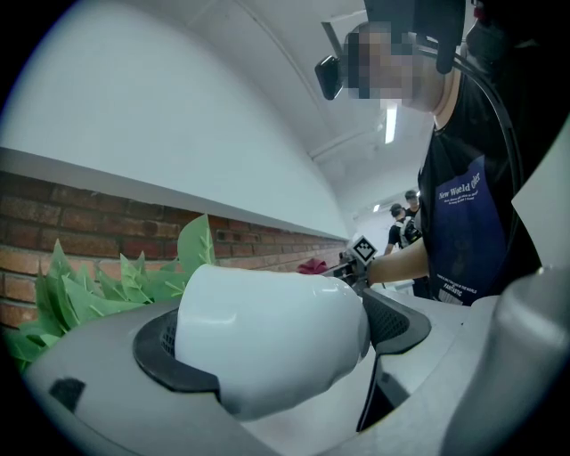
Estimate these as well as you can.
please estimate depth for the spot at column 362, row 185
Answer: Somewhere near 327 cm.
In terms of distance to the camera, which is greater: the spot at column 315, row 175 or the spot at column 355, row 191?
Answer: The spot at column 355, row 191 is further away.
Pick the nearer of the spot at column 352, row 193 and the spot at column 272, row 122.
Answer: Pretty sure it's the spot at column 272, row 122.
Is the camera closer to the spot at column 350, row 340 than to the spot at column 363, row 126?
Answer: yes
